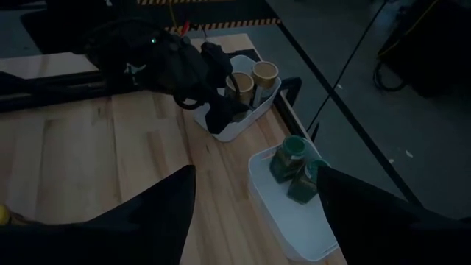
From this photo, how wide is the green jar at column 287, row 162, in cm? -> 5.1 centimeters
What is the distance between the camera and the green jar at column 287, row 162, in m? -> 0.432 meters
